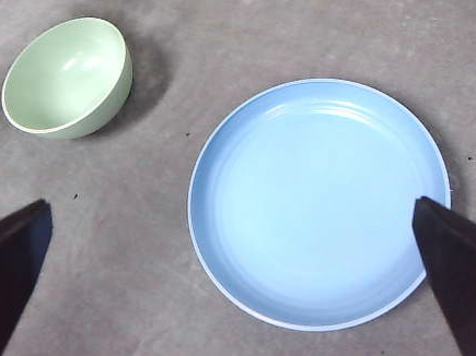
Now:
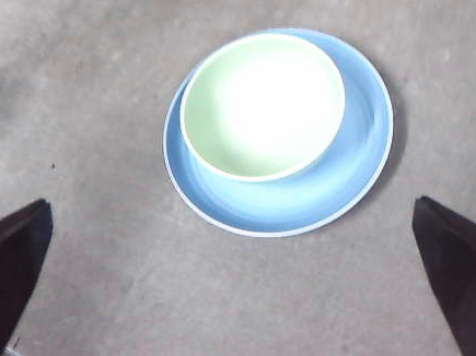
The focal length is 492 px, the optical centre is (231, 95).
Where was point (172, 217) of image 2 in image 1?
[188, 278]
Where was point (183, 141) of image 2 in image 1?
[209, 193]
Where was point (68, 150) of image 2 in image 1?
[92, 181]
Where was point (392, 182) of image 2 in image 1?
hidden
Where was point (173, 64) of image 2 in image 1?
[210, 101]
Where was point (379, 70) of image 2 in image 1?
[438, 142]
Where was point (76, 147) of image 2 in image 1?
[100, 180]
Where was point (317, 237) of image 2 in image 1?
[344, 334]
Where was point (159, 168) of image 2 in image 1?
[181, 218]
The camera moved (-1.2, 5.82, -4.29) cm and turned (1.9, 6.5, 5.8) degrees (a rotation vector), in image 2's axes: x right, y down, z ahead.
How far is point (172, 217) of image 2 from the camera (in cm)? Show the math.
In image 1: (188, 278)
Lens distortion: small
Without the rotation = (188, 278) rotated by (-1.9, -6.5, -5.8) degrees = (150, 306)
Disparity in y = 306 - 217 = 89 px
Pixels from centre = 306 - 95 = 211 px
Depth = (focal length * move down - pixels from centre * move ahead) / disparity = (492 * 5.82 - 211 * (-4.29)) / 89 = (2863.44 - (-905.19)) / 89 = 3768.63 / 89 = 42.3 cm
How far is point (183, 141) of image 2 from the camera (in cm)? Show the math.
In image 1: (209, 193)
Lens distortion: small
Without the rotation = (209, 193) rotated by (-1.9, -6.5, -5.8) degrees = (163, 216)
Disparity in y = 216 - 141 = 75 px
Pixels from centre = 216 - 95 = 121 px
Depth = (focal length * move down - pixels from centre * move ahead) / disparity = (492 * 5.82 - 121 * (-4.29)) / 75 = (2863.44 - (-519.09)) / 75 = 3382.53 / 75 = 45.1 cm
